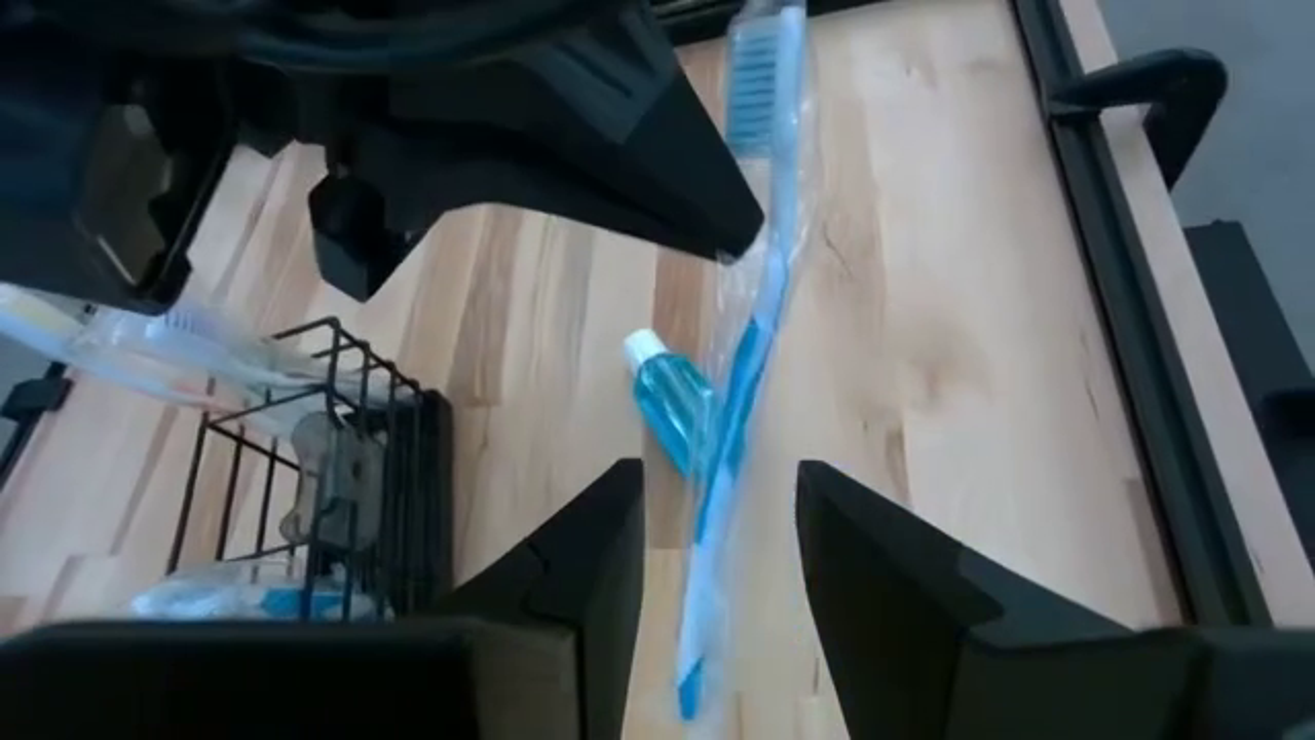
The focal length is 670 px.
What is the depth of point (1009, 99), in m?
0.393
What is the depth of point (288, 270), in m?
0.512
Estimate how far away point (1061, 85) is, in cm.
35.9
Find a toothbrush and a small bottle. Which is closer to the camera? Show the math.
Toothbrush: pixel (765, 62), depth ≈ 14.7 cm
Small bottle: pixel (672, 391), depth ≈ 34.6 cm
Comparison: 14.7 < 34.6
Answer: toothbrush
